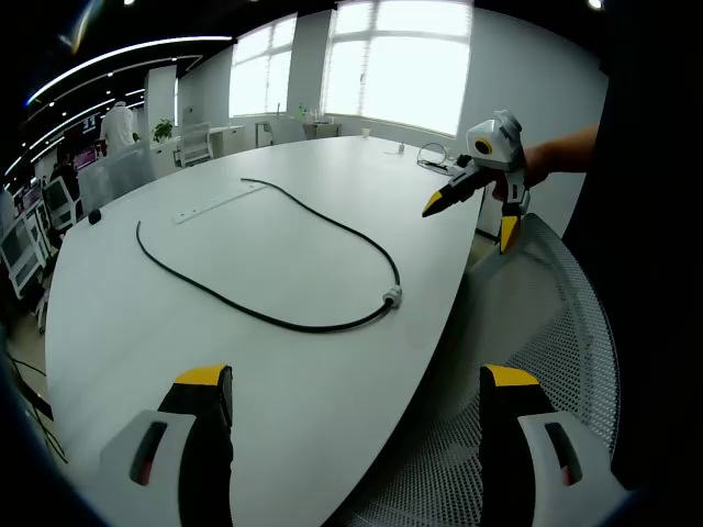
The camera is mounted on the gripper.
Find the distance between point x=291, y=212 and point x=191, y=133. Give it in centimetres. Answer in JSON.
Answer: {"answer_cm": 346.3}
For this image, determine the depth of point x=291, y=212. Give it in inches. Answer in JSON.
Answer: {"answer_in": 20.4}
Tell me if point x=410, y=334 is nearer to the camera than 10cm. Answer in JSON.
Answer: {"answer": false}
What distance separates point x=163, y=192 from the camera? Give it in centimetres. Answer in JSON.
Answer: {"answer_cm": 59.9}
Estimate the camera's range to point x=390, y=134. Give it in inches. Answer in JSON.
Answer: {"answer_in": 91.5}
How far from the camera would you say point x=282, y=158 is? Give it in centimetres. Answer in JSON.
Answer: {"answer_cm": 95.7}
